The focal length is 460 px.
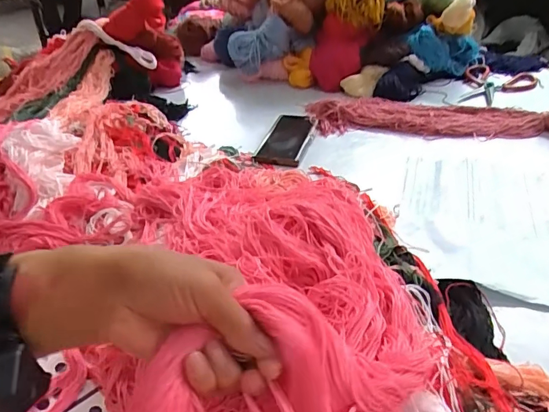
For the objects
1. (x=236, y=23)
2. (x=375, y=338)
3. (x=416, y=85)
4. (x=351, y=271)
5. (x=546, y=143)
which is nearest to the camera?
(x=375, y=338)

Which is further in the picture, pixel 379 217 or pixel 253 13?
pixel 253 13

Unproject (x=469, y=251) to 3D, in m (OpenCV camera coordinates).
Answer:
(0.208, 0.049, 0.488)

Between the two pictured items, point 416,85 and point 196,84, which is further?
point 196,84

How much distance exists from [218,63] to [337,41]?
0.319 meters

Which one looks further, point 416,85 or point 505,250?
point 416,85

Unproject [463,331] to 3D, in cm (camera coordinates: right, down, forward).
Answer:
(16.6, 11.0, 40.1)

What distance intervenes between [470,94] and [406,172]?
14.10 inches

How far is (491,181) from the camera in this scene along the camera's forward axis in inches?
24.80

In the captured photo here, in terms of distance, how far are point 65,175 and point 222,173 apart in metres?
0.207

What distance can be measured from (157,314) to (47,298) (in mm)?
65

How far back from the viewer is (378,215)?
528mm

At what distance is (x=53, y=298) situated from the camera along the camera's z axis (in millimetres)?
272

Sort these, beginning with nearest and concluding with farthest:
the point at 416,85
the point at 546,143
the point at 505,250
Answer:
the point at 505,250 < the point at 546,143 < the point at 416,85

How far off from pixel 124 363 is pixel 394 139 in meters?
0.551

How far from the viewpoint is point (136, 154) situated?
643 millimetres

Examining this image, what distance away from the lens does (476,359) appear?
36.2 centimetres

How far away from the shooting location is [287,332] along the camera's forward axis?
28.0 centimetres

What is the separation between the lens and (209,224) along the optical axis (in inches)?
17.31

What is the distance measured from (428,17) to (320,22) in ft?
0.733

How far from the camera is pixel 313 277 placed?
1.261 ft

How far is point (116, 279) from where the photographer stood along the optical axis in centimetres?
27.3

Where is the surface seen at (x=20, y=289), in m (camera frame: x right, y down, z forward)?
(-0.151, 0.049, 0.271)
